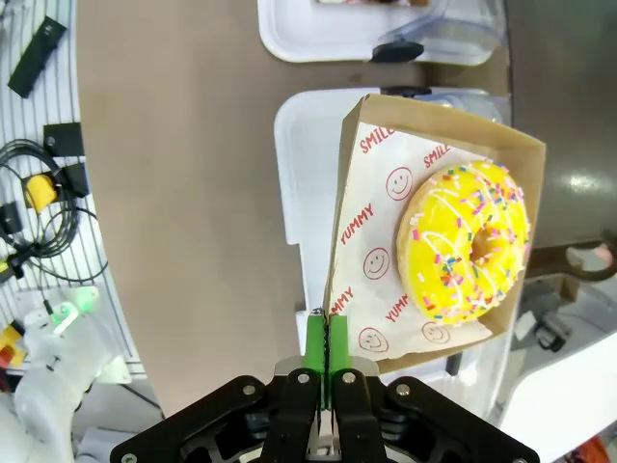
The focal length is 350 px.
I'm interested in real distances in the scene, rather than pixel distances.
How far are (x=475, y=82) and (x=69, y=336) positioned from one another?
777 mm

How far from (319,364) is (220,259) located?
35.7 cm

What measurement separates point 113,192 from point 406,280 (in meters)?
0.391

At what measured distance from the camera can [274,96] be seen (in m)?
0.392

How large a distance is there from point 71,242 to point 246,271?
37.6 cm

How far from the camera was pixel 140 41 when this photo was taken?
1.135ft

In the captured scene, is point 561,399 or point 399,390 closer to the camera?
point 399,390

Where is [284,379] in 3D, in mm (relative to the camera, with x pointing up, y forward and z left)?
(-44, 104, 8)

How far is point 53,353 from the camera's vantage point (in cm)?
46.4

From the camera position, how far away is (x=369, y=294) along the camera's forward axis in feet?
0.567

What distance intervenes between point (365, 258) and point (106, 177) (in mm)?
378

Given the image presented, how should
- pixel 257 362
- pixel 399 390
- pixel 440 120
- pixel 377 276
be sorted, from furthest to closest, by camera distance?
pixel 257 362 → pixel 377 276 → pixel 440 120 → pixel 399 390

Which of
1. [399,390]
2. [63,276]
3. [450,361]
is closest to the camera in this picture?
[399,390]

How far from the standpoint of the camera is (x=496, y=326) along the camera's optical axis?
20.1 cm

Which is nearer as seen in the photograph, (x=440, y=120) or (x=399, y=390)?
(x=399, y=390)

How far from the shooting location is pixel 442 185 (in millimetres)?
153

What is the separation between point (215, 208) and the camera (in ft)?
1.398

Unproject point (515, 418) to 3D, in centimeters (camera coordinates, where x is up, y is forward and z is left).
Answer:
(-46.4, 71.1, -53.4)

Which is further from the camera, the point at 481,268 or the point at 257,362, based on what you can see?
the point at 257,362

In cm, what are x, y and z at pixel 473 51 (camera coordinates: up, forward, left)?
(24.8, 37.8, -21.7)

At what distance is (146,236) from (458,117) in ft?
1.317

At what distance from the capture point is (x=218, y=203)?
1.393 feet

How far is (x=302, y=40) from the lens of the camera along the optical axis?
36.1 centimetres
